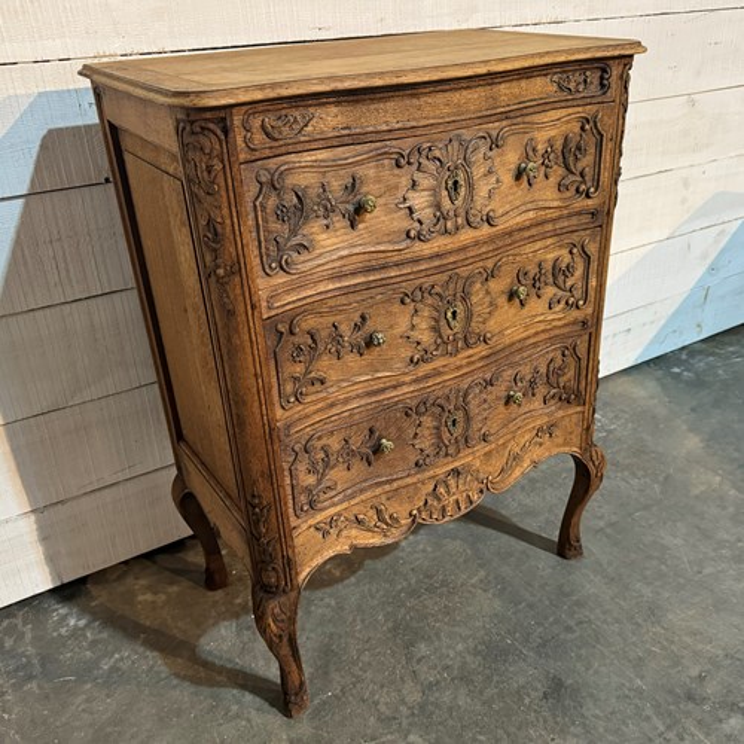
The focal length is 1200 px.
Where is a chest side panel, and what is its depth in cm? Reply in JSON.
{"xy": [180, 314], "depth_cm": 200.5}
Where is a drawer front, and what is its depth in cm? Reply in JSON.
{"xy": [412, 107], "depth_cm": 181.0}
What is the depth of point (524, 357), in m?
2.15
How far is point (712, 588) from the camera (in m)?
2.38
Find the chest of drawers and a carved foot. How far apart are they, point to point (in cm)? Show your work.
Chest of drawers: at (368, 280), depth ≈ 187.6 cm
Carved foot: at (283, 643), depth ≈ 204.6 cm
Difference across the image ≈ 62.4 cm
Depth difference = 204.6 - 187.6 = 17.0 cm
Total distance = sqrt(difference across the image^2 + depth difference^2) = sqrt(62.4^2 + 17.0^2) = 64.7 cm
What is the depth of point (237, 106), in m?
1.67
